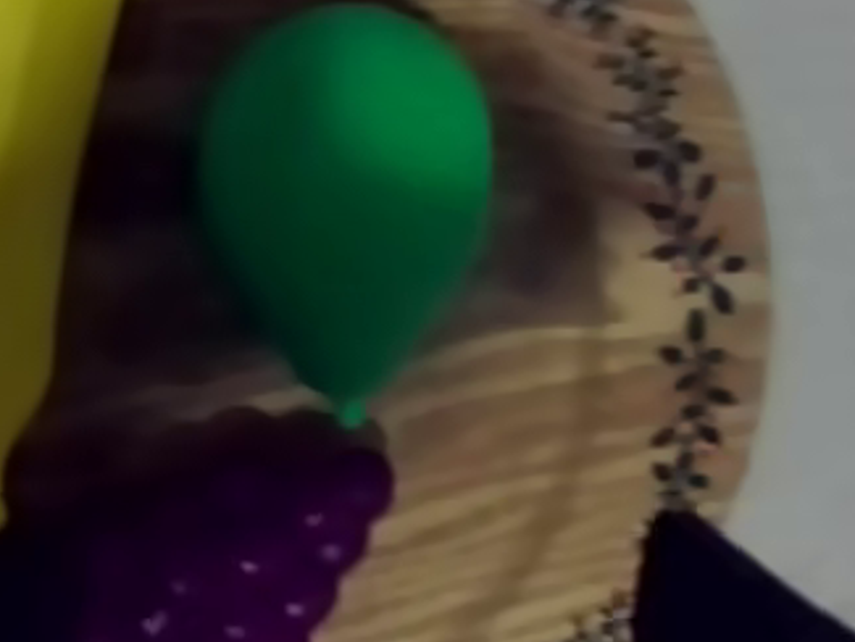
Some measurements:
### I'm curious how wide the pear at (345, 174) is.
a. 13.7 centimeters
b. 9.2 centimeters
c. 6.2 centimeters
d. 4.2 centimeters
c

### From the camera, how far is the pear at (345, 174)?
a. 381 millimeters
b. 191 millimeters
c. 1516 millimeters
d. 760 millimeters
b

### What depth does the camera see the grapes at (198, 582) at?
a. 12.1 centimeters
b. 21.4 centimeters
b

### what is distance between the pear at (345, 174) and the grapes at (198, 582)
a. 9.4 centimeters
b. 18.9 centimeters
a

